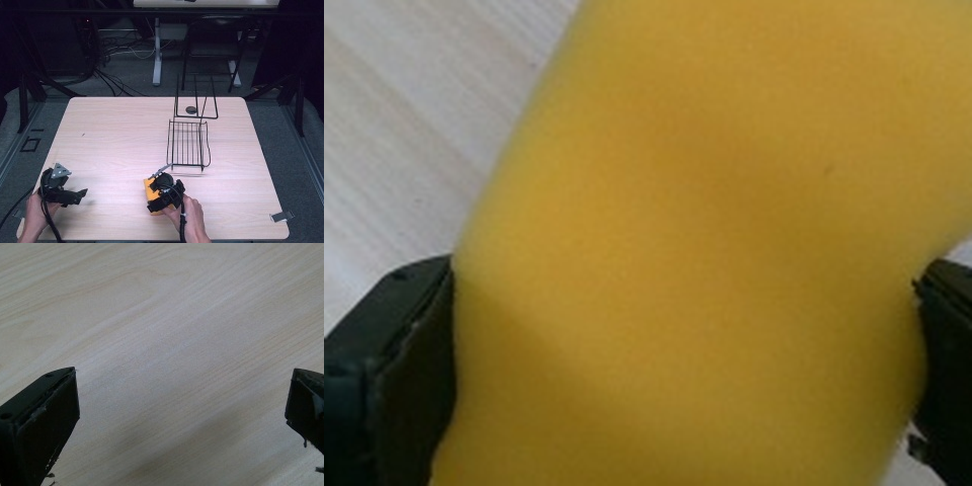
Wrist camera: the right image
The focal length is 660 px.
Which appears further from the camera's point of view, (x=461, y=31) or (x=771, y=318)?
(x=461, y=31)

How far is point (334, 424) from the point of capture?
0.065 metres

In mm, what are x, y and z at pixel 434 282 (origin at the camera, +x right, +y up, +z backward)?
(-30, -5, -90)

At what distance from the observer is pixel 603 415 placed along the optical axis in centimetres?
9.1

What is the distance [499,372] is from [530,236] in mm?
20

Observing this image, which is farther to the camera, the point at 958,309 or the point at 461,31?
the point at 461,31

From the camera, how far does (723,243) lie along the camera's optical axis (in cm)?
9.1

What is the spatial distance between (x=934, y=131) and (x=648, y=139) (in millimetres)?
39

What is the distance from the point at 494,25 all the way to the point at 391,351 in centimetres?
11.0

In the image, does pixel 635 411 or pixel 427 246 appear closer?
pixel 635 411

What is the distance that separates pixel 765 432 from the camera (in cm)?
9.0

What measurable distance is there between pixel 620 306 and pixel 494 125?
0.082 m

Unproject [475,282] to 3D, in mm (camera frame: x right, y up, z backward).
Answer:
(-25, -6, -93)

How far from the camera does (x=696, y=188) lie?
0.091 m

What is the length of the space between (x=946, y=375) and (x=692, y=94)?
5.0 centimetres

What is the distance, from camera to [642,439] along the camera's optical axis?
3.56 inches

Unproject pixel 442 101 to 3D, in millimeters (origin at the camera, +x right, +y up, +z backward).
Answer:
(-50, 34, -158)

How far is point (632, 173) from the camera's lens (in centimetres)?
9.2

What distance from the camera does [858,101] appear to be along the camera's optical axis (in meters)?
0.091

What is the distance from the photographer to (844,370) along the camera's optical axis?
0.091 m
